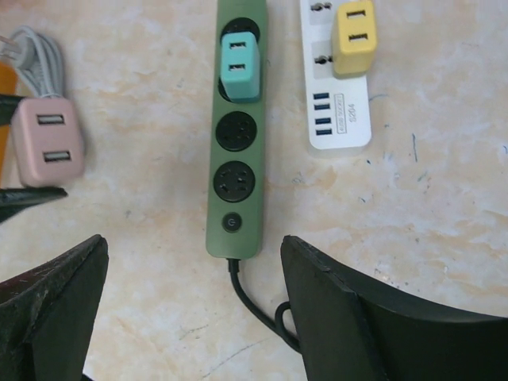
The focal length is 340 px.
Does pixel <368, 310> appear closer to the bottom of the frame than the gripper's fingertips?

Yes.

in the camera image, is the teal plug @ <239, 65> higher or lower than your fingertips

The teal plug @ <239, 65> is higher in the camera image.

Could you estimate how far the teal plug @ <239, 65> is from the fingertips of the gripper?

Distance is 0.17 m.

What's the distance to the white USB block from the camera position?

The depth is 0.28 m.

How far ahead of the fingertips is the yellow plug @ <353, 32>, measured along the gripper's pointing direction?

0.16 m in the pointing direction.

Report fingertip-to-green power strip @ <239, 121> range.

My estimate: 0.18 m.

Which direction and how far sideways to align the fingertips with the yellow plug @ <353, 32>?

0.11 m right to line up with the yellow plug @ <353, 32>.

